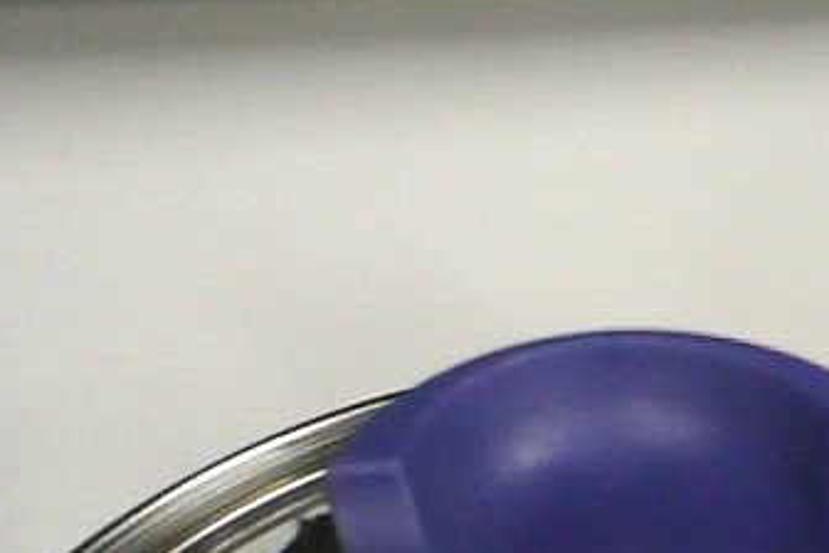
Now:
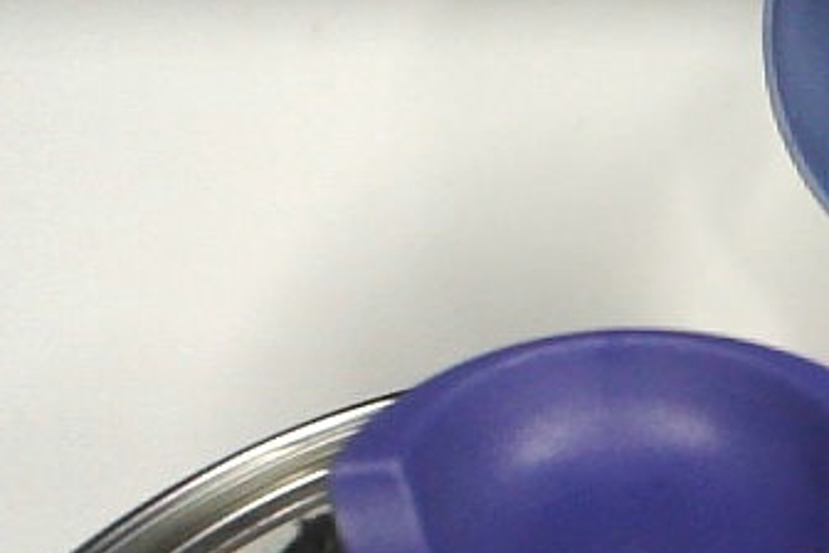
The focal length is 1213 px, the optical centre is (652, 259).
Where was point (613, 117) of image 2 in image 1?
[421, 213]
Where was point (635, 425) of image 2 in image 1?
moved
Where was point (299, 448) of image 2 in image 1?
moved
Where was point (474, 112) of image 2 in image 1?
[263, 220]
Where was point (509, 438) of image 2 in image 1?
moved
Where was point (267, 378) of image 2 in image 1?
[34, 539]
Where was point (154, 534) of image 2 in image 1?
moved
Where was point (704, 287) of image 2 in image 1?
hidden
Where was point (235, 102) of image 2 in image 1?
out of view
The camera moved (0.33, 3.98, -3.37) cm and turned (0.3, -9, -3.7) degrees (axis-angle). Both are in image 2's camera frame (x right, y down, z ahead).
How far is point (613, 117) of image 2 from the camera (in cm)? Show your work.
Match in image 1: (421, 213)
Lens distortion: small
Without the rotation = (421, 213) rotated by (-0.3, 9, 3.7) degrees = (617, 212)
Parallax in y = 212 - 117 = 95 px
Pixels from centre = 212 - 259 = -47 px
Depth = (focal length * move down - pixels from centre * move ahead) / parallax = (1213 * 3.98 - (-47) * (-3.37)) / 95 = (4827.74 - 158.39) / 95 = 4669.35 / 95 = 49.2 cm
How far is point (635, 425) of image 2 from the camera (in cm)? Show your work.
Match in image 1: it moved, so can't triangulate
Depth ~ 12.5 cm
